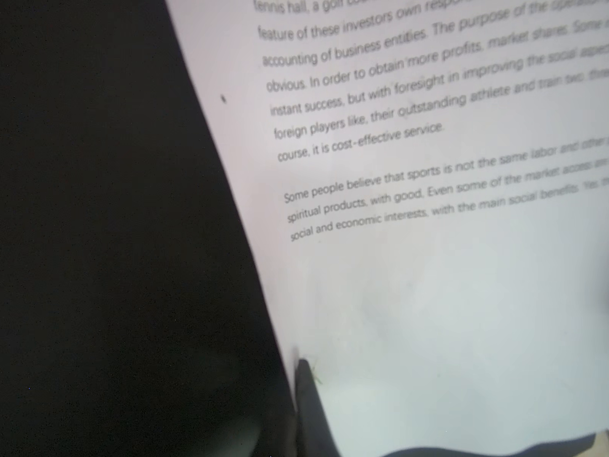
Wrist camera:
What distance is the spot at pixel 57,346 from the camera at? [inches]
Somewhere near 2.6 inches.

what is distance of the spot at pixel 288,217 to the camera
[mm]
Looks like 87 millimetres.

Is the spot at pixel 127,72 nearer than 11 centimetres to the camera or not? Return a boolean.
True

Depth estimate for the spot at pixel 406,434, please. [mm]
Around 107 millimetres.

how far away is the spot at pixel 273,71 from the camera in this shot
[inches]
Its depth is about 2.9 inches.

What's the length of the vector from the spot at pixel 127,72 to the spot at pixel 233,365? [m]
Around 0.089 metres.

